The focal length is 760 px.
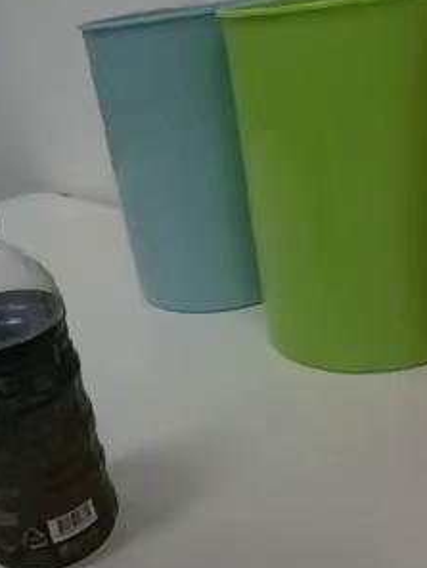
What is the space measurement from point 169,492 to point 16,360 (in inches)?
5.16

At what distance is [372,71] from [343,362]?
7.02 inches

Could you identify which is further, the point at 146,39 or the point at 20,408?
the point at 146,39

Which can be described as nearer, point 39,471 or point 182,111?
point 39,471

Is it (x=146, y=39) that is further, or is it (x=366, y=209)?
(x=146, y=39)

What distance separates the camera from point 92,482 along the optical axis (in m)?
0.349

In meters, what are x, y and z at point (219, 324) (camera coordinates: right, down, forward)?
(0.005, 0.033, 0.593)

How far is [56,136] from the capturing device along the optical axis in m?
0.983

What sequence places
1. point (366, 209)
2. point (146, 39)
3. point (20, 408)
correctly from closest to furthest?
1. point (20, 408)
2. point (366, 209)
3. point (146, 39)

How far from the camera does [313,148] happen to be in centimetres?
43.5

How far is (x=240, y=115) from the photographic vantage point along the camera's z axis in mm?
479

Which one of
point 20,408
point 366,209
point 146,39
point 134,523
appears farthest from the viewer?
point 146,39

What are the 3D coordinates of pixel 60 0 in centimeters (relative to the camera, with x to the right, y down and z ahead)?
(-16.9, -31.1, 88.1)

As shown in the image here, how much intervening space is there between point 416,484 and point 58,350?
19.0 cm

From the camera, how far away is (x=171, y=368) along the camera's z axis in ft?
1.753

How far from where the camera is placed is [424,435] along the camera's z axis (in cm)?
41.1

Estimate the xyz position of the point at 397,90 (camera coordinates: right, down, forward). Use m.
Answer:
(0.098, -0.101, 0.413)

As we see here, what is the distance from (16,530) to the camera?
1.104ft

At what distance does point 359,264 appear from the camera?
45.5cm

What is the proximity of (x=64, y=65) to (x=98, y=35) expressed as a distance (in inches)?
15.50

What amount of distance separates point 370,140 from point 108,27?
216mm

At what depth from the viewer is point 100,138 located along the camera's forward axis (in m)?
0.913

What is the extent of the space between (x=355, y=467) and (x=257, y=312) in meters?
0.226
